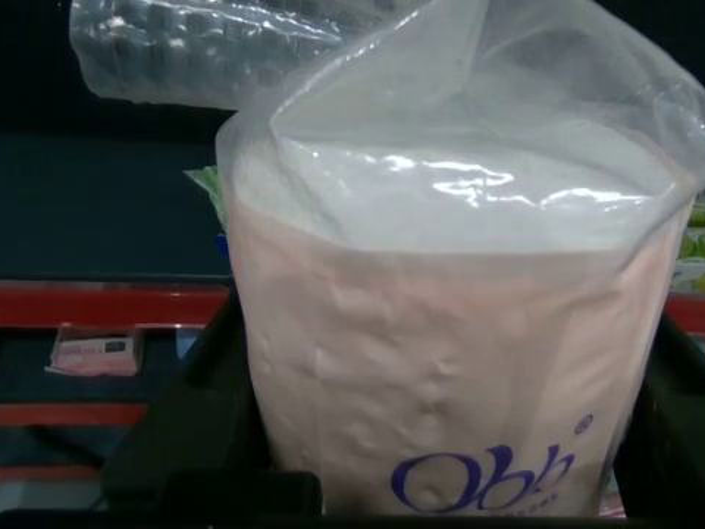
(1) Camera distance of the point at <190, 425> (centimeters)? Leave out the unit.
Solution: 7.9
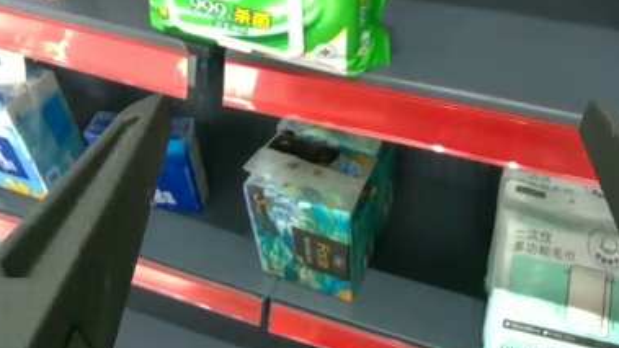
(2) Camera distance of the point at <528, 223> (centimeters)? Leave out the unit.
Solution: 67.0
